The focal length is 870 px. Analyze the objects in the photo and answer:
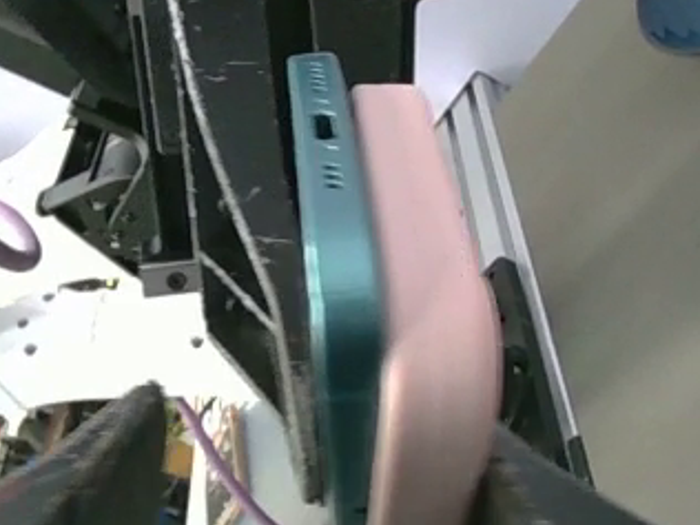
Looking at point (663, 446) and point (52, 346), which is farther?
point (52, 346)

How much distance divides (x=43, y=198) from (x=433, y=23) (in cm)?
41.3

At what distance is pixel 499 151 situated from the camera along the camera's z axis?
645 mm

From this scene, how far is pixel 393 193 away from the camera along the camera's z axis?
0.376 feet

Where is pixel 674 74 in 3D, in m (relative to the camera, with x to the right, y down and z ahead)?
(0.182, -0.105, 0.494)

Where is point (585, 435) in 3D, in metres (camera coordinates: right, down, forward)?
(0.123, 0.090, 0.454)

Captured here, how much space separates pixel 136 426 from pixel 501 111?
57.9cm

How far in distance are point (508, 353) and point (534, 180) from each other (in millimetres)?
136

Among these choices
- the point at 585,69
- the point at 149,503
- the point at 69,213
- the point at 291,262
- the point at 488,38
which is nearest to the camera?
the point at 149,503

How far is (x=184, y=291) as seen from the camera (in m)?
0.245

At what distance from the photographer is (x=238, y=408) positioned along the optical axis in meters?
0.944

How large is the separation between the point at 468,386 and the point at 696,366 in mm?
339

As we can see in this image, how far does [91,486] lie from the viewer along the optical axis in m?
0.096

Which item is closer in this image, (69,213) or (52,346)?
(69,213)

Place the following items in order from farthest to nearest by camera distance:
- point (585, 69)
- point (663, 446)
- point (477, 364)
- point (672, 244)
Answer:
point (585, 69)
point (672, 244)
point (663, 446)
point (477, 364)

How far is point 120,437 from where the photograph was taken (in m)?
0.113

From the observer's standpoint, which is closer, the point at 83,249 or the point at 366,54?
the point at 366,54

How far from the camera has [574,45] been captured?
602mm

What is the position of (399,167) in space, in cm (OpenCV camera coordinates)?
(0.7, -1.3, 11.9)

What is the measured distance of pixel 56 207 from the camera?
0.349m

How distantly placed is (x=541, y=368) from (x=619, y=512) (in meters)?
0.417

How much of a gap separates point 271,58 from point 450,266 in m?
0.104

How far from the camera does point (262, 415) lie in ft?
2.885
